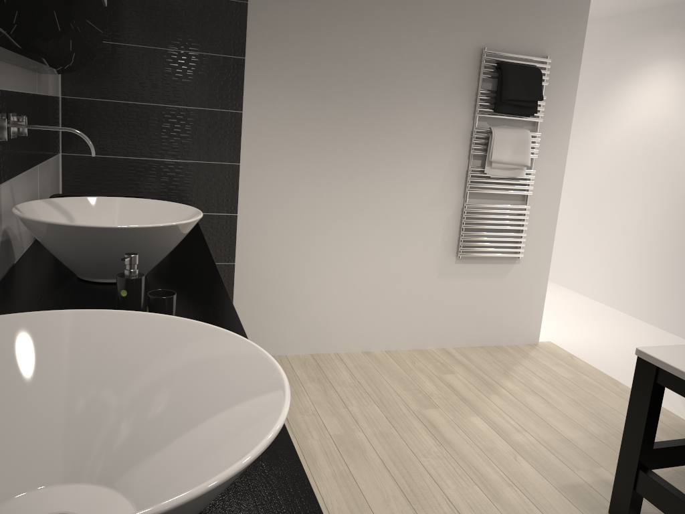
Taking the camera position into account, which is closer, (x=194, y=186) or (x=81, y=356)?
(x=81, y=356)

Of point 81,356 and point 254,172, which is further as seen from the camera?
point 254,172

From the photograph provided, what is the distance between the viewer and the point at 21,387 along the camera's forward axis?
2.82 ft

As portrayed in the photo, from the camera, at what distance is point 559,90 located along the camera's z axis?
3.76 m

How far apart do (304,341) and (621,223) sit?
124 inches

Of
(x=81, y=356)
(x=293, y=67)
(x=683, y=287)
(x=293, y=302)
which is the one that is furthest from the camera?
(x=683, y=287)

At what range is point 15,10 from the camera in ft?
3.48

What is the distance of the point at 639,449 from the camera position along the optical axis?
215cm

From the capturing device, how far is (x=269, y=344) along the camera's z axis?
3515 millimetres

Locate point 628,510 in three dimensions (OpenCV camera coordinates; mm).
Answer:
(1060, 1014, 2199)

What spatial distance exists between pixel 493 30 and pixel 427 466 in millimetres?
2496

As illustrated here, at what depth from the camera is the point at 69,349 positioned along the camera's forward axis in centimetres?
91

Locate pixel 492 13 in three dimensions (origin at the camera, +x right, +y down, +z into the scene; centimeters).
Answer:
(89, -133, 352)

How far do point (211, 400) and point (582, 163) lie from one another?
545 cm

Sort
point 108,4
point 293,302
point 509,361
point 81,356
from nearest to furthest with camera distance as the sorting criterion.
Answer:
point 81,356
point 108,4
point 293,302
point 509,361

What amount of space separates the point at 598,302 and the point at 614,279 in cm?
29

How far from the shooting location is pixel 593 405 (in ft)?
10.6

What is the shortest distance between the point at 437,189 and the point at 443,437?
1514 mm

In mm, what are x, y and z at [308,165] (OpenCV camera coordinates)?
(-196, -408, 3365)

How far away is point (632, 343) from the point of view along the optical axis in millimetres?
4317

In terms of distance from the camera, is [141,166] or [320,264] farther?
[320,264]

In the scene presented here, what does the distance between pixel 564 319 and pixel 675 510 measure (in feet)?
9.32

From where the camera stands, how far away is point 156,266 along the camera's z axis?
2078 mm
